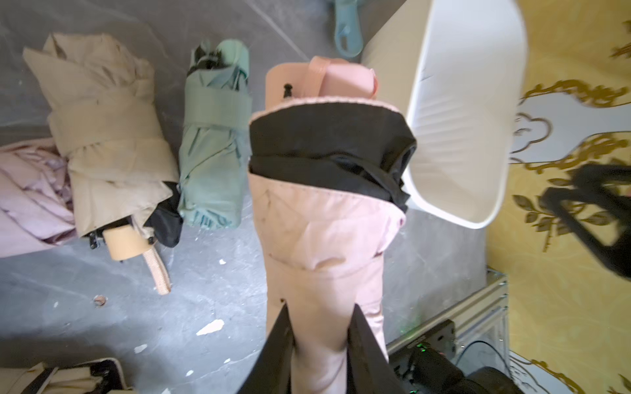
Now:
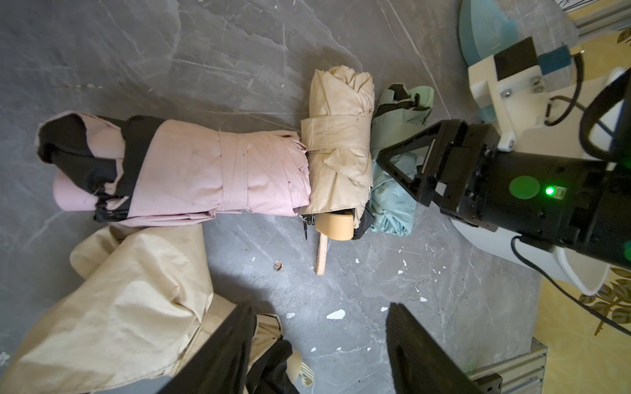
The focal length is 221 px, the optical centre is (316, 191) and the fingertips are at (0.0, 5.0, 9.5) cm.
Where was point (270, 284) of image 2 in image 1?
[95, 324]
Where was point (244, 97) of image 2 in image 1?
out of view
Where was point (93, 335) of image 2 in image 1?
out of view
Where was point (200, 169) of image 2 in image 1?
out of view
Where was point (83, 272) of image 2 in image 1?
out of view
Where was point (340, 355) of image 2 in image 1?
[232, 367]
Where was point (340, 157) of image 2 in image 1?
[86, 158]
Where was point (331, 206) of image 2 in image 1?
[94, 222]
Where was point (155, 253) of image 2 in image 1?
out of view
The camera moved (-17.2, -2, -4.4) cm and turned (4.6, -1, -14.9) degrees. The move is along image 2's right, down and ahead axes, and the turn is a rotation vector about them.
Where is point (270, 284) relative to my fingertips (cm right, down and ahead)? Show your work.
Same point in image 1: (95, 324)
Lens distortion: small
Corrected for the turn = (95, 324) rotated by (-4.6, 1, 14.9) degrees = (64, 283)
Parallax in x = 64 - 270 = -206 px
Pixels from centre = 64 - 316 = -252 px
Depth = (focal length * move right - pixels from centre * move ahead) / parallax = (221 * (-17.2) - (-252) * (-4.4)) / (-206) = (-3801.2 - 1108.8) / (-206) = -4910 / (-206) = 23.8 cm
Right of the camera: about -5.0 cm
Down from the camera: about 9.4 cm
Offset = (right, down, depth) - fingertips = (-5.0, 9.4, 23.8) - (0.0, 5.0, 9.5) = (-5.0, 4.4, 14.3) cm
Would the fingertips close on that exact spot? no
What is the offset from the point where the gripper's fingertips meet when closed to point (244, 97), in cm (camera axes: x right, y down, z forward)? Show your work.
Same point in image 1: out of view, so can't triangulate
Depth by eye: about 21.7 cm
Right of the camera: about -7.1 cm
Down from the camera: about -8.7 cm
Offset = (right, down, depth) - fingertips = (-7.1, -8.7, 21.7) - (0.0, 5.0, 9.5) = (-7.1, -13.7, 12.2) cm
Would the fingertips close on that exact spot? no
